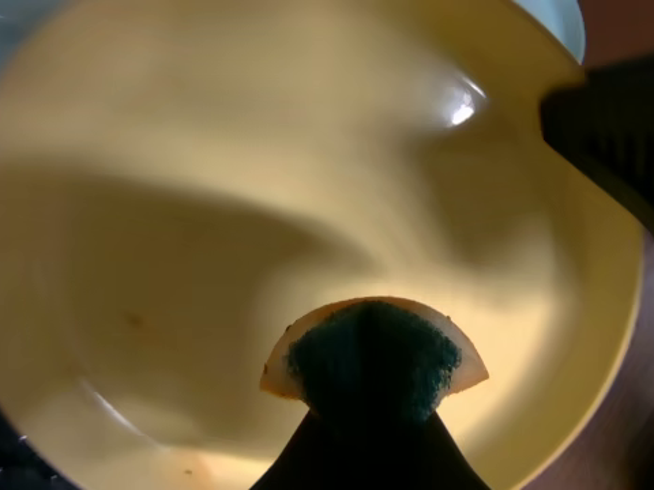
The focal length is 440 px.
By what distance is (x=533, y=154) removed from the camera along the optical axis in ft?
0.40

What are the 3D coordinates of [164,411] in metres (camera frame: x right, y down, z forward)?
(-0.054, 0.056, 0.153)

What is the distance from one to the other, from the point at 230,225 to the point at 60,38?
0.06 meters

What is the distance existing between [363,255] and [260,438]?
0.242ft

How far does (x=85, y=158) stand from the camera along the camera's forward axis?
127mm

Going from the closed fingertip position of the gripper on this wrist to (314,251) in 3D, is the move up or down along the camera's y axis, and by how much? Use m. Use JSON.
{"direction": "up", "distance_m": 0.032}

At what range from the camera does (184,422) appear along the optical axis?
0.505 feet

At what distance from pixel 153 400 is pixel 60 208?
6.7 cm

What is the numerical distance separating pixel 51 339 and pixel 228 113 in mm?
87

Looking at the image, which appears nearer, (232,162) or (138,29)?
(138,29)

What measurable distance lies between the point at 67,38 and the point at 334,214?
3.15 inches

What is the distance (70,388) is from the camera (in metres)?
0.14

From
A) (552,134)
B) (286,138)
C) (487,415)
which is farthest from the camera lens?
(487,415)

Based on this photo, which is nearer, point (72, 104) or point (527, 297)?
point (72, 104)

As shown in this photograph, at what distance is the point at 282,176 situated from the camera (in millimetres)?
135

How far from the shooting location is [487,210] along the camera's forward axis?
0.13 meters

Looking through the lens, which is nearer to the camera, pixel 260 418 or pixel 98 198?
pixel 98 198

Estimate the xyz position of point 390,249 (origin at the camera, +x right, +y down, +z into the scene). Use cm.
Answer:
(2.1, 0.2, 14.3)

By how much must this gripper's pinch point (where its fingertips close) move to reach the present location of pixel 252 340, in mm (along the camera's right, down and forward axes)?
(-33, -2, 55)

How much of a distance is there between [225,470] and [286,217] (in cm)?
9.1

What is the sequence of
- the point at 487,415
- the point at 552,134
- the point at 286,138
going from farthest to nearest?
the point at 487,415 > the point at 286,138 > the point at 552,134

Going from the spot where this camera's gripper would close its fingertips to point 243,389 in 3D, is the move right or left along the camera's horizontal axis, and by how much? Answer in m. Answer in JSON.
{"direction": "left", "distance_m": 0.036}

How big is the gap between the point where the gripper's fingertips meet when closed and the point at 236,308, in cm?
6.6

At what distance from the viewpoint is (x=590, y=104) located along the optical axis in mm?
93

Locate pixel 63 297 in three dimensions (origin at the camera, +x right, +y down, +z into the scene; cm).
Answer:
(-7.9, 1.6, 14.0)

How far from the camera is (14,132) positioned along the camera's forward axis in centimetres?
11.8

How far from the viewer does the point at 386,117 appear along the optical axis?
12.6cm
